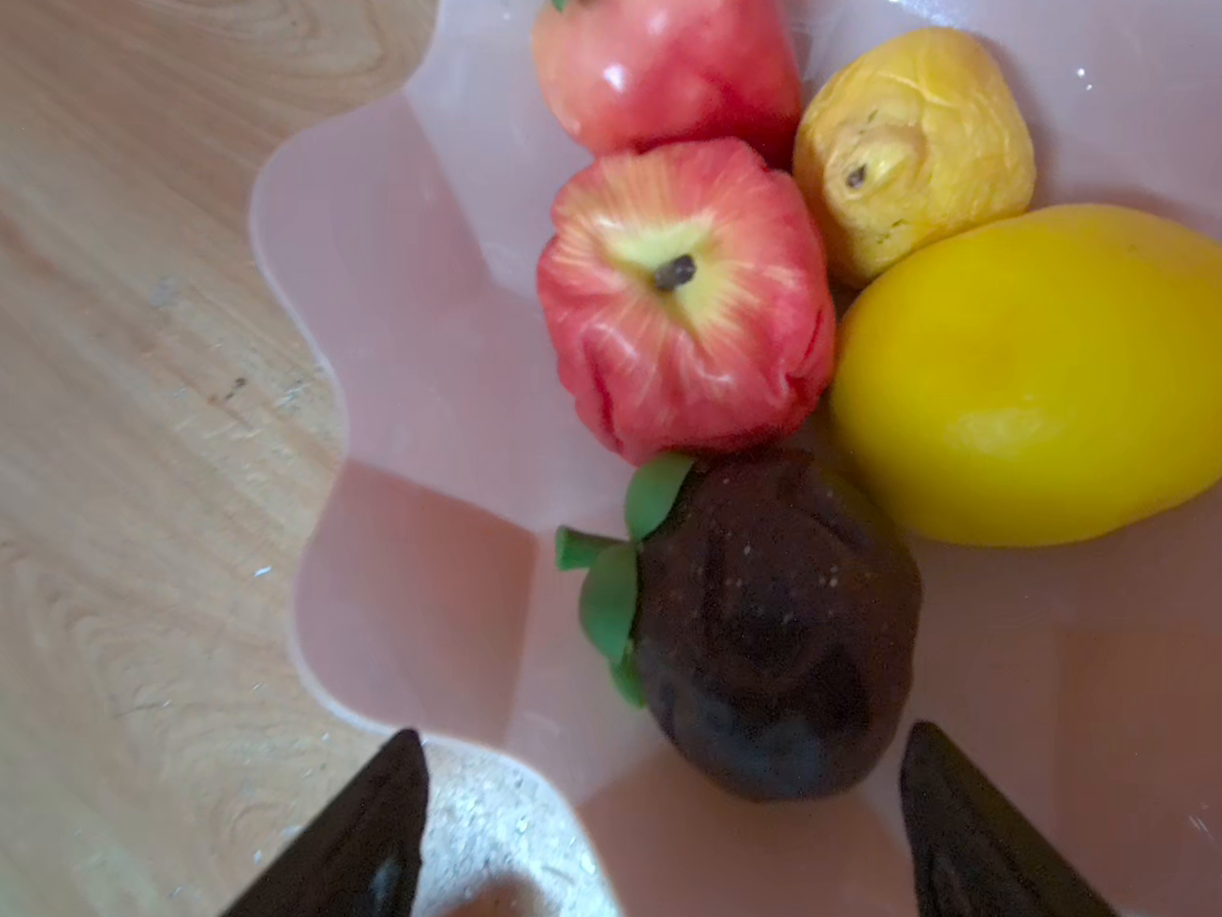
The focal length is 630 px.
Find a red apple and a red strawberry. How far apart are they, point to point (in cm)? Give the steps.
Red apple: pixel (686, 303), depth: about 12.7 cm
Red strawberry: pixel (665, 39), depth: about 13.4 cm
Gap in the image plane: about 5.4 cm
Depth gap = 13.4 - 12.7 = 0.7 cm
Total distance = sqrt(gap in the image plane^2 + depth gap^2) = sqrt(5.4^2 + 0.7^2) = 5.4 cm
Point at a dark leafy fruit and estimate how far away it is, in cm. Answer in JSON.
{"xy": [772, 632], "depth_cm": 10.5}
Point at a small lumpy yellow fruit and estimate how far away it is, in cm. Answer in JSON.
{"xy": [912, 146], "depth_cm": 13.2}
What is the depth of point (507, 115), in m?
0.191
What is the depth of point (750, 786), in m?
0.109
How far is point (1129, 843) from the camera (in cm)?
11.2
